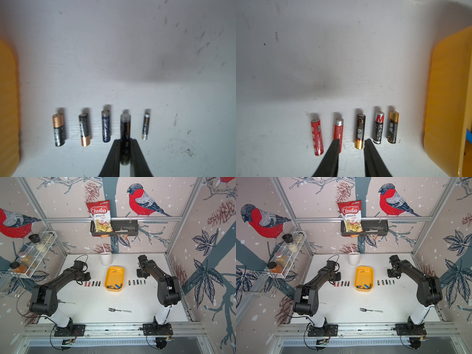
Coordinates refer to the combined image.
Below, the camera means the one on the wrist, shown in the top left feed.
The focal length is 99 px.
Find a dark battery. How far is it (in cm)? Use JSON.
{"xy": [125, 127], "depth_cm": 8.5}
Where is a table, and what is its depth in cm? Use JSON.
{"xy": [181, 92], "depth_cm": 16.2}
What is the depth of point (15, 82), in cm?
14.7
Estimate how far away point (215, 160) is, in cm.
18.6
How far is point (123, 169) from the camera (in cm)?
18.3
